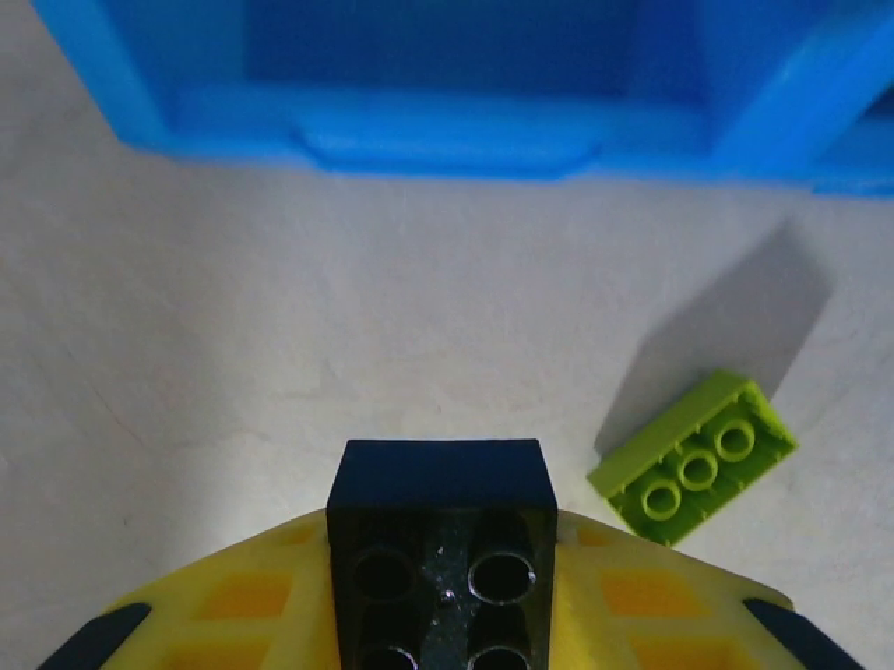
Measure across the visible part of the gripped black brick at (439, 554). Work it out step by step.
Physical size ≈ 3.0 cm
Edges: (331, 554), (553, 554)
Apparent size = 553 - 331 = 222 px
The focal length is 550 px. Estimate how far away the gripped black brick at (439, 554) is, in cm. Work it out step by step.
Depth = focal length × physical size / apparent size = 550 × 3.0 / 222 = 7.4 cm
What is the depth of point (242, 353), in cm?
18.9
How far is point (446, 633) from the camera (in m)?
0.078
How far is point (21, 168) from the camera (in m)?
0.175
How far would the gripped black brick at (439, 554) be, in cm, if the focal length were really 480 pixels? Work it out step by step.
Depth = focal length × physical size / apparent size = 480 × 3.0 / 222 = 6.5 cm
